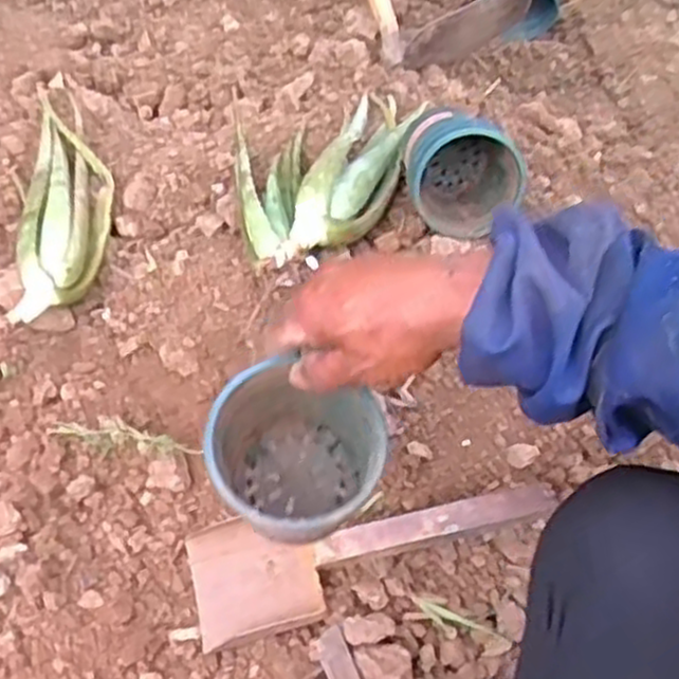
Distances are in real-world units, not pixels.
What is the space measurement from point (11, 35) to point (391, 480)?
2.719ft

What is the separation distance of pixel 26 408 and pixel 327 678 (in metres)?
0.362

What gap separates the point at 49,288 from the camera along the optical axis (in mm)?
753

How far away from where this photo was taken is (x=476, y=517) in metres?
0.629

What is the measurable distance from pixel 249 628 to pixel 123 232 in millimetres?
401

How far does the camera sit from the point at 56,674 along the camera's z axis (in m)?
0.634

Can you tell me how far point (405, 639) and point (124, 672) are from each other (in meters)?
0.217

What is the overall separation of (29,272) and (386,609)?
1.407 ft

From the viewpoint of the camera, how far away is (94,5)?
1139 mm

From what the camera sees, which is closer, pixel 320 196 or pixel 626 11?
pixel 320 196

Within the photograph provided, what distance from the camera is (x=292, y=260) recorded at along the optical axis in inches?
26.92

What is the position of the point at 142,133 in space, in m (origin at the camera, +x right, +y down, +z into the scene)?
(-0.216, -0.226, 0.923)

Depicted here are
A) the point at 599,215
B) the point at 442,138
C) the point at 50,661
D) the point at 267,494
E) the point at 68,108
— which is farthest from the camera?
the point at 68,108

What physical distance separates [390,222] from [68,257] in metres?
0.298

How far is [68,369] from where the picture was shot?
782mm

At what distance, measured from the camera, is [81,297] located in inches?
30.75

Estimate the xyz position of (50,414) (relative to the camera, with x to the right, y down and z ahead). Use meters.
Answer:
(-0.260, 0.067, 0.760)

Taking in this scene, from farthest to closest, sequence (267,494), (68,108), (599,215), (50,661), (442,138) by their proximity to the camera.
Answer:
(68,108), (442,138), (50,661), (267,494), (599,215)

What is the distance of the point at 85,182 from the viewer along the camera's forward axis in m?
0.842

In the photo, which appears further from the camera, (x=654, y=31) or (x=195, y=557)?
(x=654, y=31)

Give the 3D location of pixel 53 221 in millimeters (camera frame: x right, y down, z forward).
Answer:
(-268, -111, 793)

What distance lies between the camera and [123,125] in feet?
3.059

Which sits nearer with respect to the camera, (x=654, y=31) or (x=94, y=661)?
(x=94, y=661)
